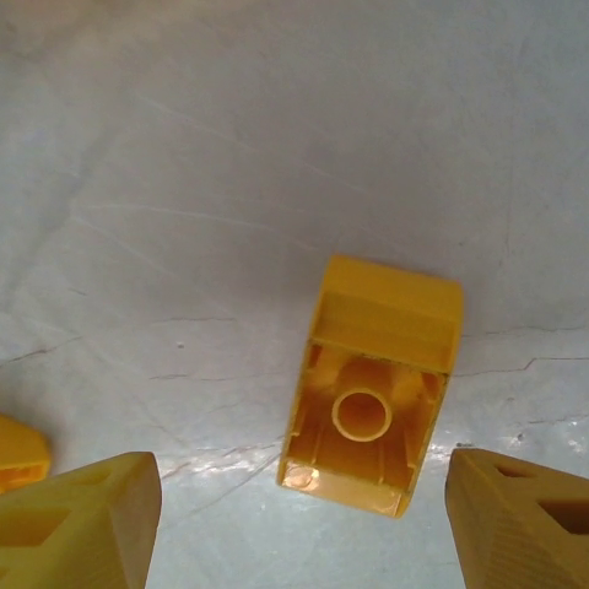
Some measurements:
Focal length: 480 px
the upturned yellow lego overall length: 5.9 cm
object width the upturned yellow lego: 3.1 cm
